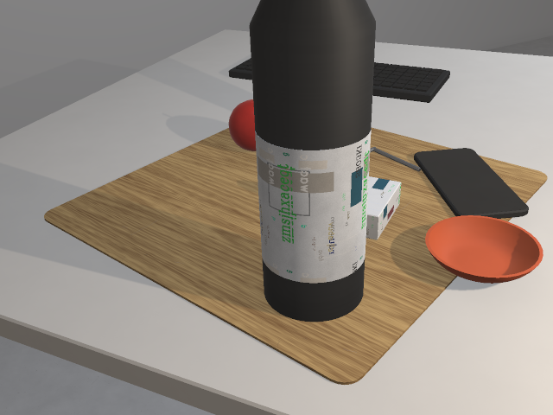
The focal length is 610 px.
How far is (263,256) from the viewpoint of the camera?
1.659 feet

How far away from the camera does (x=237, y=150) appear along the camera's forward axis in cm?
80.1

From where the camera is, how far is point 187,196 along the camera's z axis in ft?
2.29

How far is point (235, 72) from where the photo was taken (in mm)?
1068

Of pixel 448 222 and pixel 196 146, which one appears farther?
pixel 196 146

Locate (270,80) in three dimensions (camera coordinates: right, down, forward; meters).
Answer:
(-0.004, -0.086, 0.412)

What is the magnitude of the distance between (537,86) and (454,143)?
11.27 inches

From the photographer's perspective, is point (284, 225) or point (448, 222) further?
point (448, 222)

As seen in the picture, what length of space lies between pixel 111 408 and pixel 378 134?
1161 millimetres

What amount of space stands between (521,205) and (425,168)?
12.3 cm

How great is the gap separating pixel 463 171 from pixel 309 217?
0.33 metres

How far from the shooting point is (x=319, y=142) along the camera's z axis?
42.2 centimetres

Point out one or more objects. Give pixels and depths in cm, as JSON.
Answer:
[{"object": "bowl", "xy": [483, 248], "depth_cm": 57.9}, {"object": "phone", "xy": [469, 184], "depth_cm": 68.2}, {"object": "hex key", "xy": [395, 158], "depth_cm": 75.6}]

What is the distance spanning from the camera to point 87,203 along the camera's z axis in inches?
27.19

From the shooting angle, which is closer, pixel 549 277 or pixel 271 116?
pixel 271 116

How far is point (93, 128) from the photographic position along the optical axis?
2.931 ft

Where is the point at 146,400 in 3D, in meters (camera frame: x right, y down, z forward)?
(-0.350, 0.519, 1.633)

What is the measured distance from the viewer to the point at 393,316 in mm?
505
